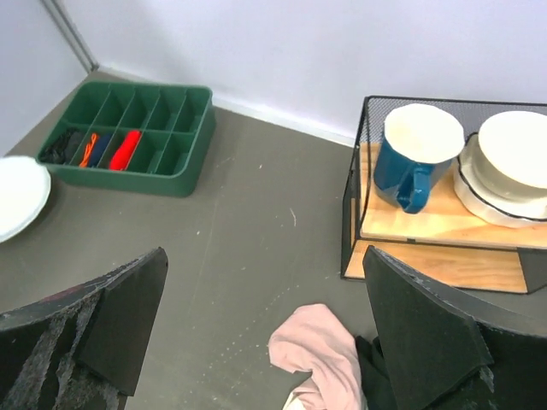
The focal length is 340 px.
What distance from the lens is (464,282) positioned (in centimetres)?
54.2

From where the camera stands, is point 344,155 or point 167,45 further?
point 167,45

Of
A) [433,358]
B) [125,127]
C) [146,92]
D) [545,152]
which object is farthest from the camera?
[146,92]

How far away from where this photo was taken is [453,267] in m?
0.554

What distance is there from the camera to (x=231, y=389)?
49.3 centimetres

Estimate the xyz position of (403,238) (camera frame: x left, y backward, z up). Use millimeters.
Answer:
(-165, -422, -39)

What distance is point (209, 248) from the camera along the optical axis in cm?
61.0

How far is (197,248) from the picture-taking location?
612 millimetres

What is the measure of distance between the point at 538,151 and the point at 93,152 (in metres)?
0.722

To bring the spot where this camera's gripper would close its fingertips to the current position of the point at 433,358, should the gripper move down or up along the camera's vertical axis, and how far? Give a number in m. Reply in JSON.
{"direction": "down", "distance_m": 0.019}

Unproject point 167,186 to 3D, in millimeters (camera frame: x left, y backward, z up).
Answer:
(204, -642, 41)

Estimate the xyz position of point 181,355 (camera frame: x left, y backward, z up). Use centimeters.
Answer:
(14.4, -52.1, -23.2)

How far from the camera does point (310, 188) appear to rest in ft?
2.175

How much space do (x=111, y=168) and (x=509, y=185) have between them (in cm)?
64.5

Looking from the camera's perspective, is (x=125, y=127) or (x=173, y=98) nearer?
(x=125, y=127)

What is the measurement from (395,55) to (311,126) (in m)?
0.239

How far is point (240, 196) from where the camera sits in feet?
2.176

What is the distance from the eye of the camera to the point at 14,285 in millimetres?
595

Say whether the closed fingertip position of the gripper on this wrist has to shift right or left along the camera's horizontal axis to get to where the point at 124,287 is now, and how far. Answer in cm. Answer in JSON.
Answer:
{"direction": "left", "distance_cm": 4.3}

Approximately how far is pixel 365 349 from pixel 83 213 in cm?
57.7

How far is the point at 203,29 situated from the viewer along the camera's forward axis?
66.5 centimetres

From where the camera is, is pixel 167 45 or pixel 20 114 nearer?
pixel 167 45

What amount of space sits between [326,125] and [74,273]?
0.575 m

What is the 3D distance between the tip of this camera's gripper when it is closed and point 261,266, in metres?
0.447

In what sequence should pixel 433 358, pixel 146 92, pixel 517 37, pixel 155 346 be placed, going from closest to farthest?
pixel 433 358 < pixel 517 37 < pixel 155 346 < pixel 146 92

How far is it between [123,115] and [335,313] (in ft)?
1.912

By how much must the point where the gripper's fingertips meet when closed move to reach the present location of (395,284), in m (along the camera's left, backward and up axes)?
(-0.045, 0.035, -0.006)
